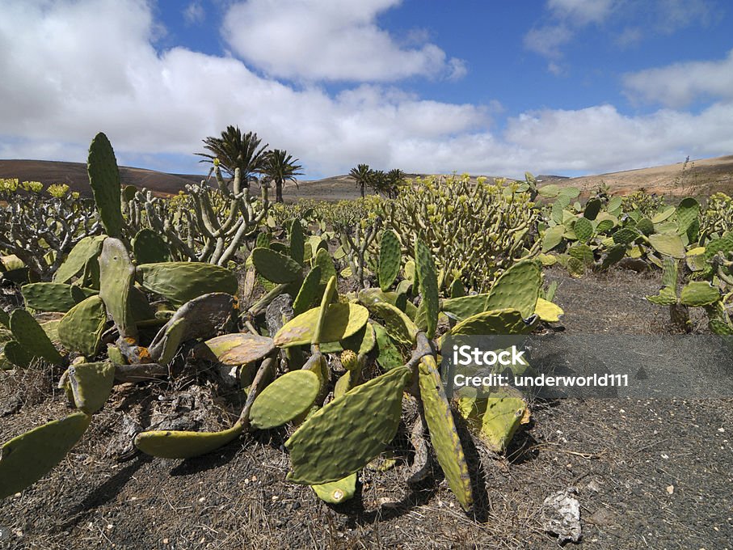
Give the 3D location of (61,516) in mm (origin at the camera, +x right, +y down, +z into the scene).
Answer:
(-1342, 1059, 1743)

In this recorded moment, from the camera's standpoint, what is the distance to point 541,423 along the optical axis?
236 cm

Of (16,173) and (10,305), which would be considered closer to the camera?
(10,305)

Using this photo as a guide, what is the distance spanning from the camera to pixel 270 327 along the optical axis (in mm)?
2596

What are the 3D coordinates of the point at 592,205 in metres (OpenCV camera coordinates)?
(4.09, -1.27, 7.34)

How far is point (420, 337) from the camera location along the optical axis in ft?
6.46

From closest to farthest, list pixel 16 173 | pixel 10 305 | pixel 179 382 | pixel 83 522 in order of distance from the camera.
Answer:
1. pixel 83 522
2. pixel 179 382
3. pixel 10 305
4. pixel 16 173

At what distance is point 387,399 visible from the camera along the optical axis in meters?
1.62

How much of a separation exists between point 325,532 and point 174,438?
774 mm

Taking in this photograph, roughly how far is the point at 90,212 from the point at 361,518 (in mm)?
5814

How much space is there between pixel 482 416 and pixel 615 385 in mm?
1274

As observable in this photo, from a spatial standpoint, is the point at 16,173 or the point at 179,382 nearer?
the point at 179,382

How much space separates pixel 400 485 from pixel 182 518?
97 centimetres

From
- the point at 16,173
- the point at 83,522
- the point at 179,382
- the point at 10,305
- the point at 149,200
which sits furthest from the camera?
the point at 16,173

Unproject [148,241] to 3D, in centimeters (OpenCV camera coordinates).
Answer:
(-144, -22, 263)

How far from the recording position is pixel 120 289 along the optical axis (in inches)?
87.6

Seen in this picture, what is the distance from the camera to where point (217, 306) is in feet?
7.45

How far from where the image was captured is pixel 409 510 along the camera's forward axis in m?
1.76

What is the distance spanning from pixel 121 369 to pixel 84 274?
4.37 feet

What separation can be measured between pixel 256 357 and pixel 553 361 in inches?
87.3

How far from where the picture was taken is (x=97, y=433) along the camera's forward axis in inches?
85.5

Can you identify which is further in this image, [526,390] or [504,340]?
[526,390]

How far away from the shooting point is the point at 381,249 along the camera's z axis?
2934mm
